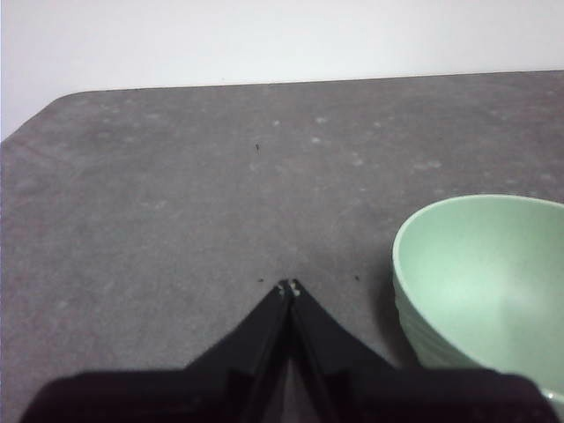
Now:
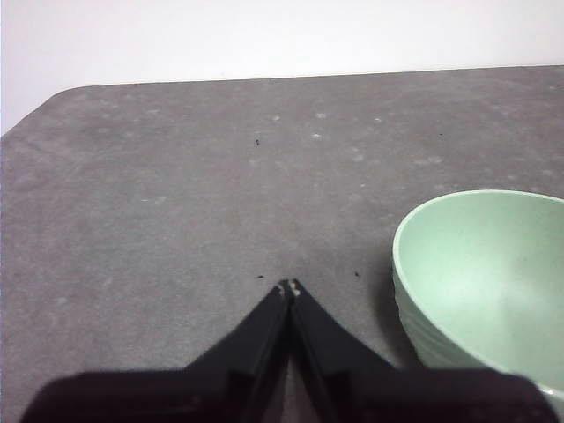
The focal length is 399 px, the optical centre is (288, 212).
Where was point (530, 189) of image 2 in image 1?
[530, 193]
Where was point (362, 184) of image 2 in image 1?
[362, 188]
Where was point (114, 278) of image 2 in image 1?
[114, 282]
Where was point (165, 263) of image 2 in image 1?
[165, 267]
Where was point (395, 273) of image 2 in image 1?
[395, 277]
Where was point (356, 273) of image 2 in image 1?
[356, 277]
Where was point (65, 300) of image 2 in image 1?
[66, 303]
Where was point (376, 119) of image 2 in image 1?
[376, 124]
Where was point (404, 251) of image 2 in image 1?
[404, 255]
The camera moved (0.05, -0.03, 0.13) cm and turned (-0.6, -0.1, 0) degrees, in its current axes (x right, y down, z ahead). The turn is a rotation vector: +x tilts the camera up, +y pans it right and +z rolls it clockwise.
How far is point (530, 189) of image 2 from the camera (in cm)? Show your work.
In image 1: (530, 193)
Lens distortion: small
Corrected for the turn = (530, 193) rotated by (0.6, 0.1, 0) degrees = (531, 189)
Disparity in x = 531 − 530 = 1 px, too small to triangulate
Depth by eye ≈ 40.4 cm
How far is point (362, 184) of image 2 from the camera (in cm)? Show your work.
In image 1: (362, 188)
Lens distortion: small
Corrected for the turn = (362, 188) rotated by (0.6, 0.1, 0) degrees = (363, 184)
Disparity in x = 363 − 362 = 1 px, too small to triangulate
Depth by eye ≈ 42.0 cm
